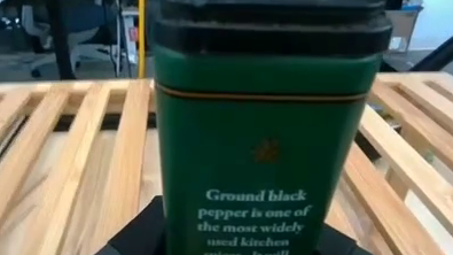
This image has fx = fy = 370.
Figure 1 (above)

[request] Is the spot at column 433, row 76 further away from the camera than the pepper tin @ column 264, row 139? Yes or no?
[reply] yes
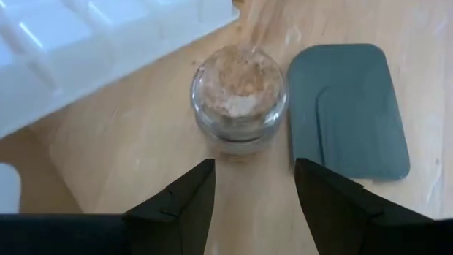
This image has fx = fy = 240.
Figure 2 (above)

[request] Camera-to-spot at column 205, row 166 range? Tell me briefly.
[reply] Estimated at 0.094 m.
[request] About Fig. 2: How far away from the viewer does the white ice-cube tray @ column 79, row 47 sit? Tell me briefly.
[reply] I'd say 0.101 m.
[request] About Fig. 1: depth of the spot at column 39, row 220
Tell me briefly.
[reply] 0.124 m, roughly.
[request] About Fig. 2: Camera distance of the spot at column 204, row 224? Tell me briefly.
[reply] Close to 0.089 m.
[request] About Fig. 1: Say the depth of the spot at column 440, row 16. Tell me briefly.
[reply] Looks like 2.944 m.
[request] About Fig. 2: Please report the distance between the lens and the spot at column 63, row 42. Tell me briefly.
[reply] It's 0.098 m away.
